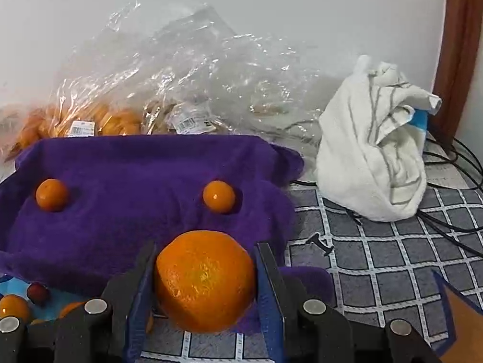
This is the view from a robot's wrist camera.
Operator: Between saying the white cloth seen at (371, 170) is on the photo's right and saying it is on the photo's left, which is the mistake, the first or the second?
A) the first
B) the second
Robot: B
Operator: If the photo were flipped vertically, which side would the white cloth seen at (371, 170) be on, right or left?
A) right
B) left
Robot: A
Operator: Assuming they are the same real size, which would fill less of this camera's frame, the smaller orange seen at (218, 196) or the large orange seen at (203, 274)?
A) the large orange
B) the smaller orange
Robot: B
